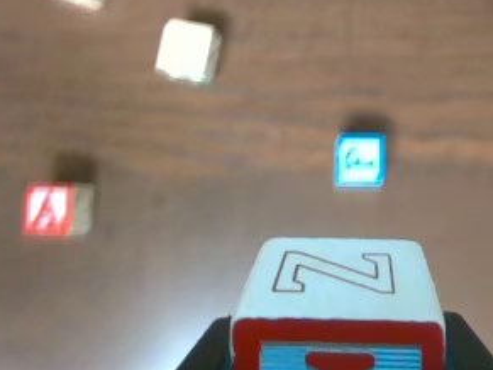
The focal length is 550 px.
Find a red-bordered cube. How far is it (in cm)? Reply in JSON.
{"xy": [55, 201], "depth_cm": 34.7}
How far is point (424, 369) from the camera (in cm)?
7.6
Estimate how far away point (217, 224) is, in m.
0.374
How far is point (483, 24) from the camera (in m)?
0.379
